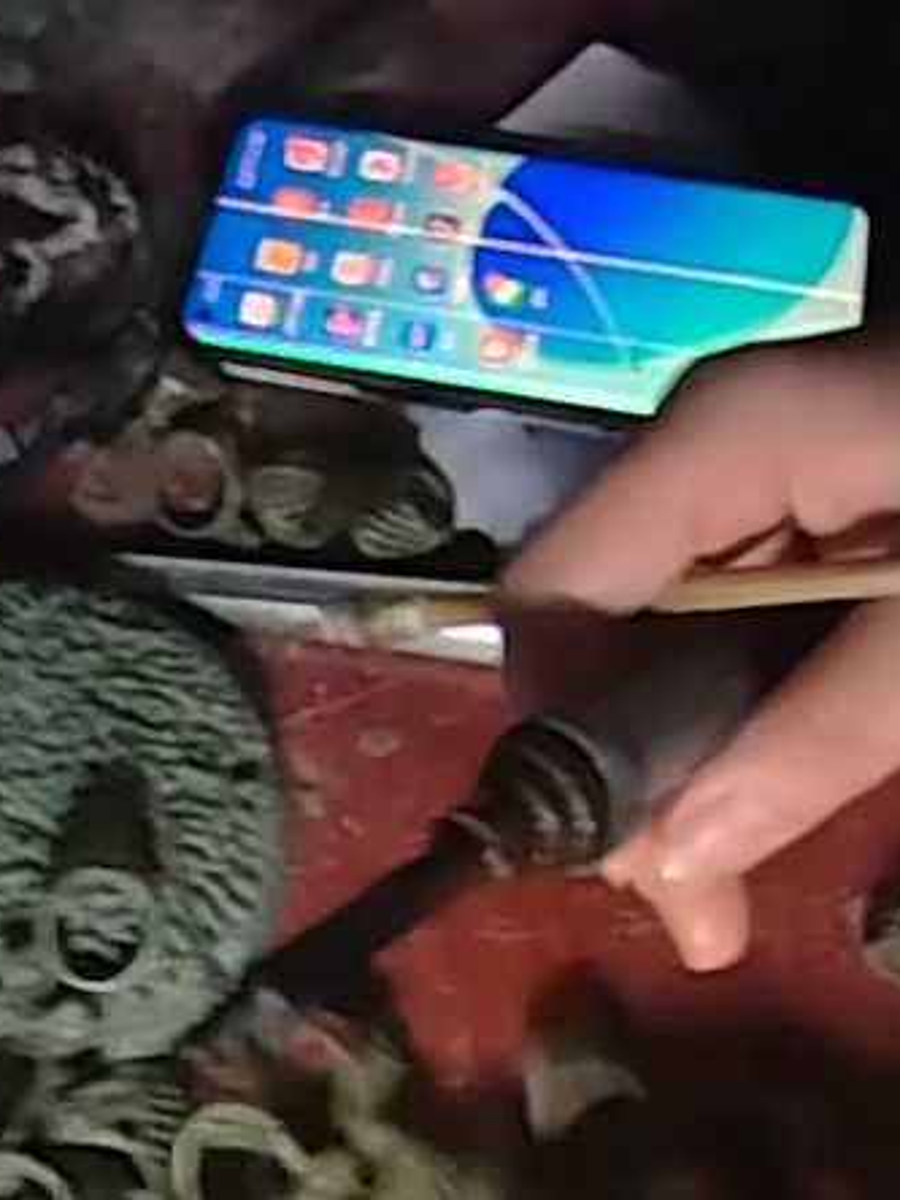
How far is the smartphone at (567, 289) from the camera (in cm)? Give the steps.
Opposite edges: (205, 224), (856, 329)
Actual size across the line of sight ≈ 15.6 cm
Size in the image = √((856 − 205)² + (329 − 224)²) = 659 px
Focal length ≈ 1660 px
Distance = focal length × actual size ÷ size in the image = 1660 × 15.6 ÷ 659 = 39.3 cm
